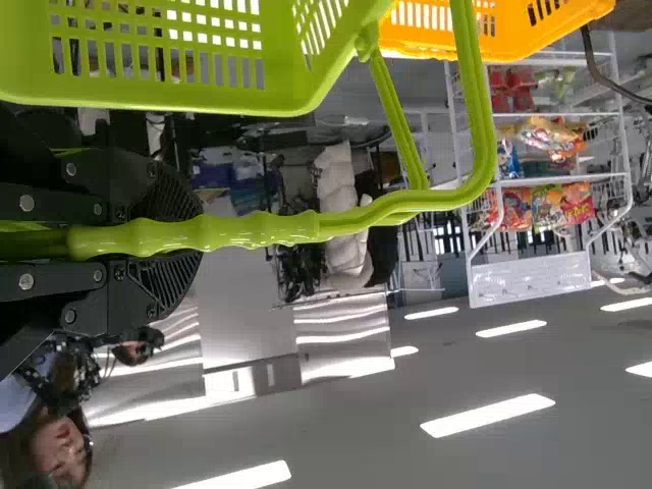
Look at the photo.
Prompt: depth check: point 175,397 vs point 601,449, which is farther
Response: Point 175,397

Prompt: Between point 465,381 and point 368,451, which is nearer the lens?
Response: Point 368,451

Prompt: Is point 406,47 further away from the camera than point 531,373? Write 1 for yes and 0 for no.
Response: 0

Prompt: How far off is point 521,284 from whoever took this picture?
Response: Approximately 189cm

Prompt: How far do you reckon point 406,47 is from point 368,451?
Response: Approximately 334cm

